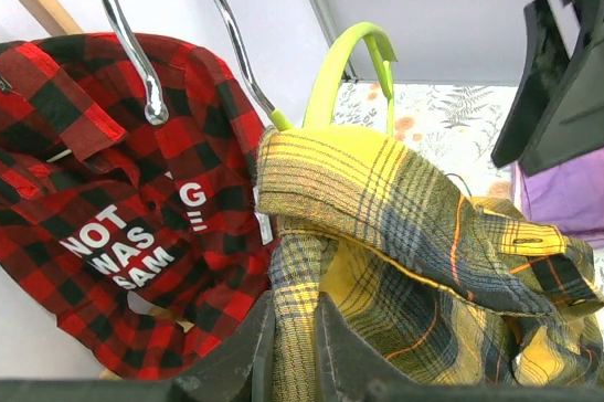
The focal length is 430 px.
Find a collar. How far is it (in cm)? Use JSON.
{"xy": [35, 77], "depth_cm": 39.0}
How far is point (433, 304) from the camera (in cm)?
19.4
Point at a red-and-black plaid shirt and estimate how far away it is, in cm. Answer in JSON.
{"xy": [144, 211], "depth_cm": 58.5}
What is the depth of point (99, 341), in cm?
67.2
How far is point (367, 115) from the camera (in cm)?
93.0
